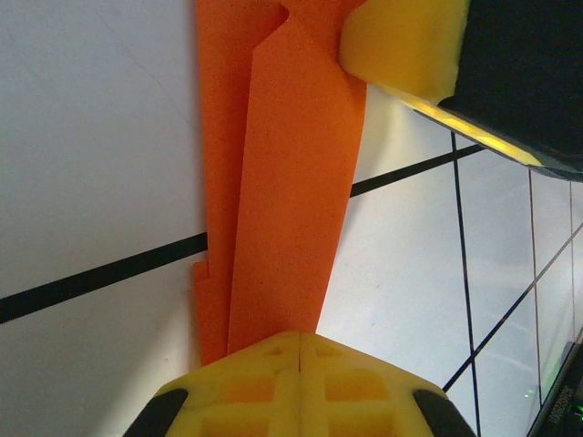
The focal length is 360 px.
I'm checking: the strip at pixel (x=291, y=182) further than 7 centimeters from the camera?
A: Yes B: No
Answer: A
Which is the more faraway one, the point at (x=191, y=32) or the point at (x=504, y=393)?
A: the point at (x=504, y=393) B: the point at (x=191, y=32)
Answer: A
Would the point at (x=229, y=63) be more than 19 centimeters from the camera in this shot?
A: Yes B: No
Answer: B
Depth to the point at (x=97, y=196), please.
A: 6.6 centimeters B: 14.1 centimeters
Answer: A
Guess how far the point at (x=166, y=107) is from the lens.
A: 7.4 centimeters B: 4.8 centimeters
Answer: A
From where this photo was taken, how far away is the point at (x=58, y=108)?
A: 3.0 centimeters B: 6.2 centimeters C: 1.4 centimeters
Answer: B
